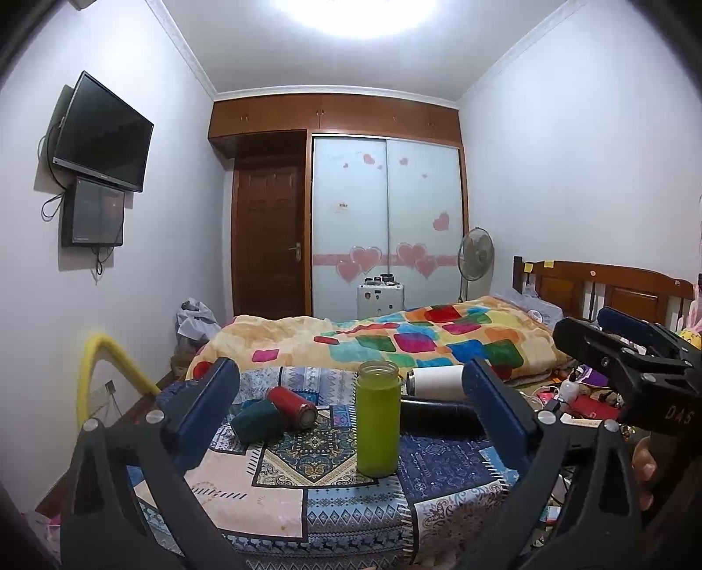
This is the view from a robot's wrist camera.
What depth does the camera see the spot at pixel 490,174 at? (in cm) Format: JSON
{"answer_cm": 198}
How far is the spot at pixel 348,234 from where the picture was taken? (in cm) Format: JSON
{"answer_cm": 240}
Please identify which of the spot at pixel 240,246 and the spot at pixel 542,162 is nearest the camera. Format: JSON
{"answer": "spot at pixel 542,162"}
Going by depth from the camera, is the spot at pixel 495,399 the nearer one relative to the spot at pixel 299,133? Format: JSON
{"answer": true}
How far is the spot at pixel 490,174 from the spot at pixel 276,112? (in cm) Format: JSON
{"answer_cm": 207}
